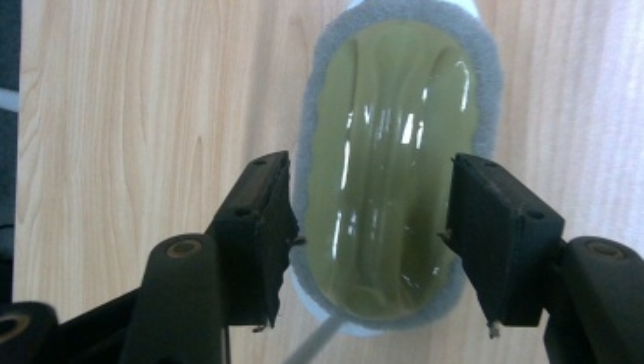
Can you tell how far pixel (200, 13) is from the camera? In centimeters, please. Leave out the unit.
23.0
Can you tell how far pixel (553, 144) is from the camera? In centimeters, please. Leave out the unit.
16.1
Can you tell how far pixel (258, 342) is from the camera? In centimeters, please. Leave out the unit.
23.6
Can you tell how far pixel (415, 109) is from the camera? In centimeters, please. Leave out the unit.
11.3
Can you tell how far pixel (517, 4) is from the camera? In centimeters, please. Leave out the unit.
16.3
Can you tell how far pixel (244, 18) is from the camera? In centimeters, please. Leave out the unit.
21.8
